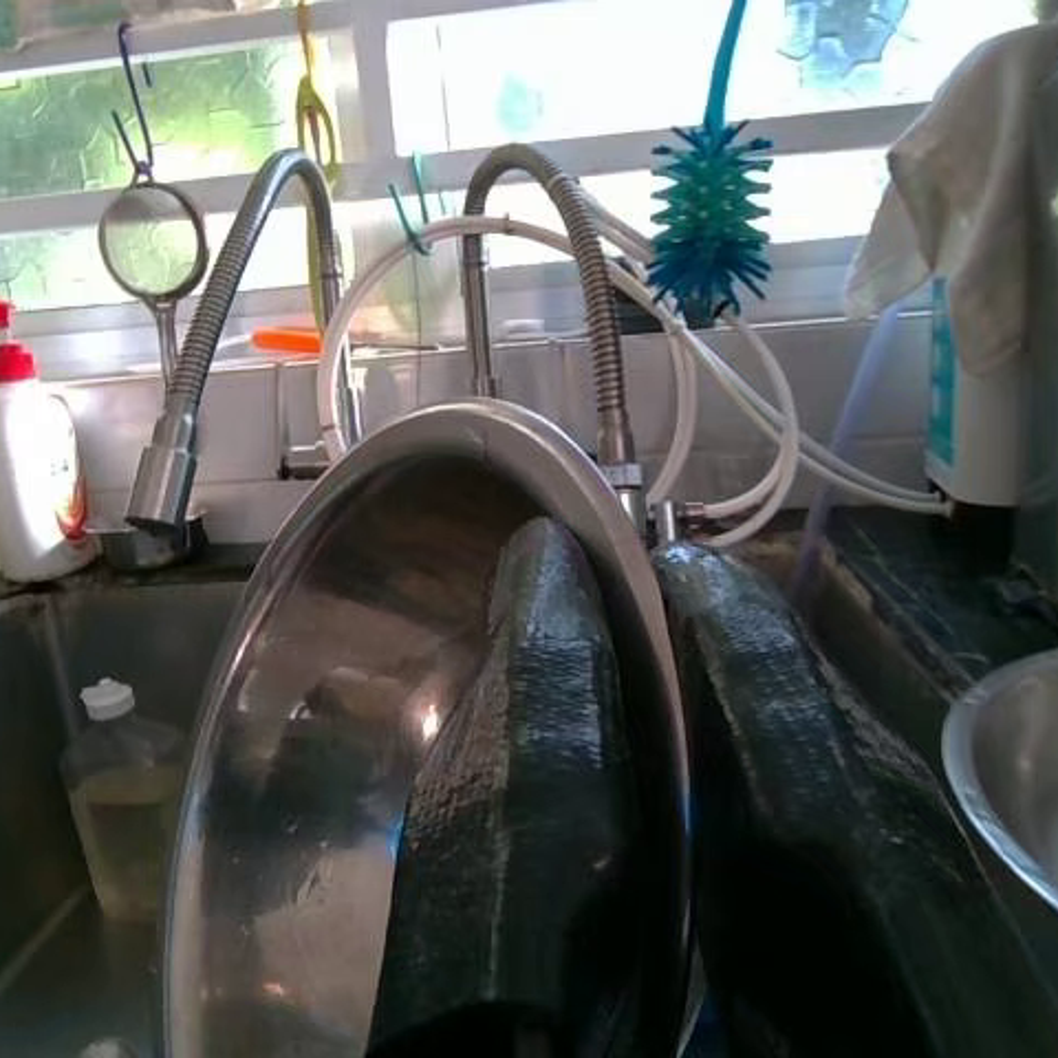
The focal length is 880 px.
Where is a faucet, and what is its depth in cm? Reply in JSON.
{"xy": [162, 490], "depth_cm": 38.5}
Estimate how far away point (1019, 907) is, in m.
0.195
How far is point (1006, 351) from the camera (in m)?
0.445
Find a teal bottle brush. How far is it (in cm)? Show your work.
Pixel: (710, 247)
Edges: (664, 158), (770, 158)
Size in the image = 770 - 664 = 106 px
Real size ≈ 5.0 cm
Depth = focal length · real size / size in the image = 880 · 5.0 / 106 = 41.5 cm
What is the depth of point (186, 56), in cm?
61.7
